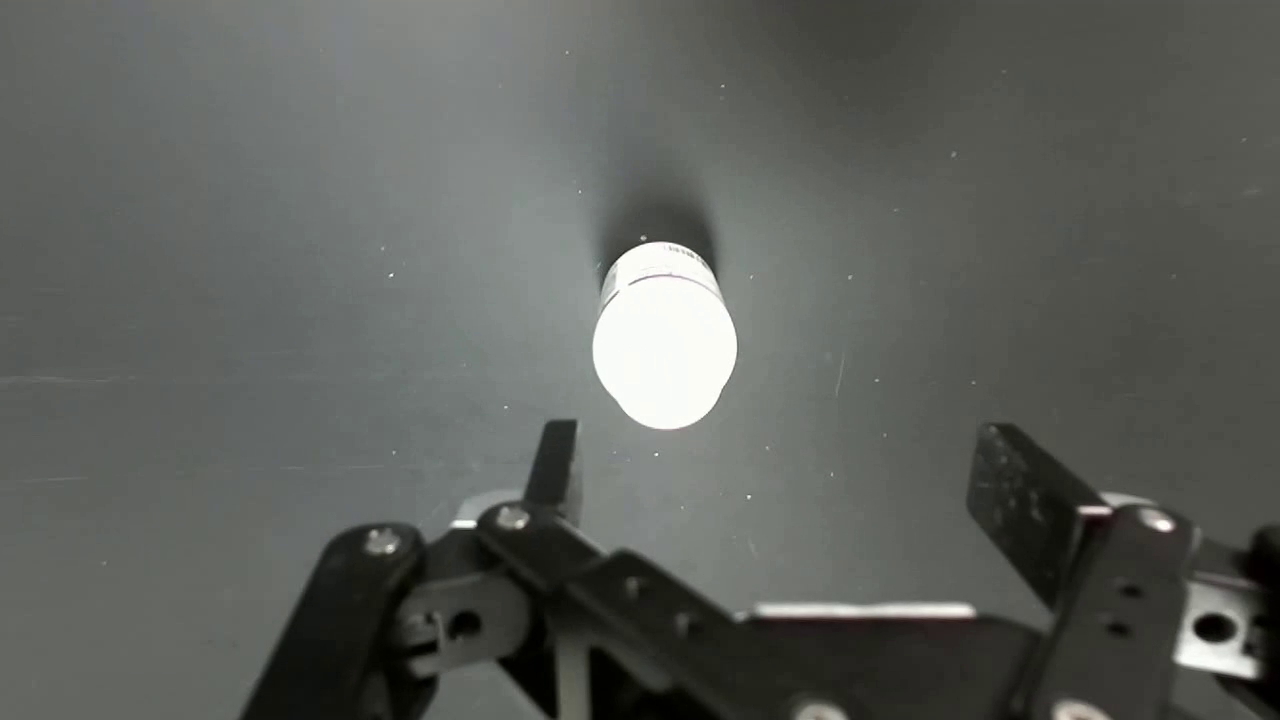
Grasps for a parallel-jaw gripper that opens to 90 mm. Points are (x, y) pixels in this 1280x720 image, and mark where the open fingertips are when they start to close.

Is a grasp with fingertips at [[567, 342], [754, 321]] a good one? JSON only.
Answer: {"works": true}

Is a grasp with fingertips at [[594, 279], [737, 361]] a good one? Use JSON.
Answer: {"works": true}

